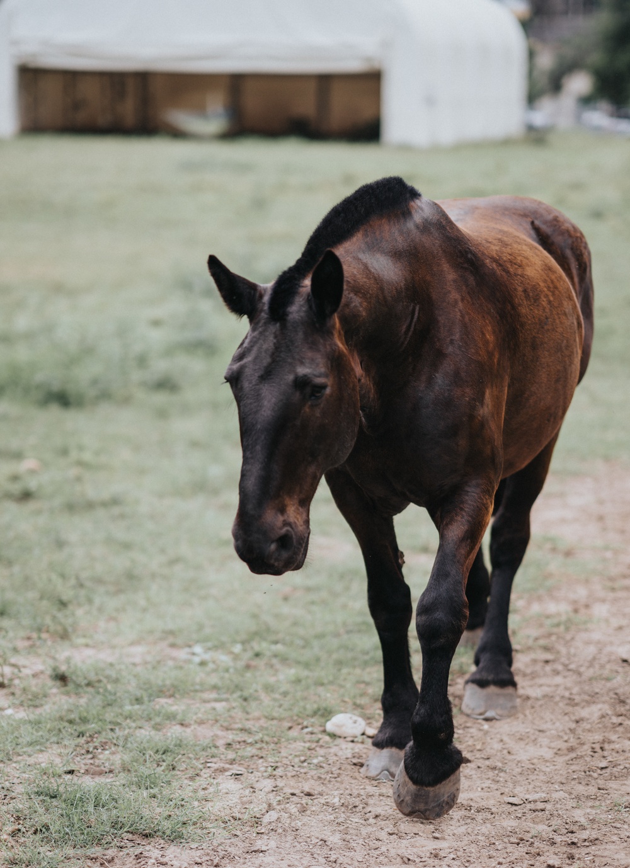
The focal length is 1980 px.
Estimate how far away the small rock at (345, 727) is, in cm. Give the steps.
Edges: (325, 724), (365, 726)
Actual size ≈ 16.9 cm
Size in the image = √((365 − 325)² + (726 − 724)²) = 40 px
Depth = focal length × actual size ÷ size in the image = 1980 × 16.9 ÷ 40 = 836.5 cm
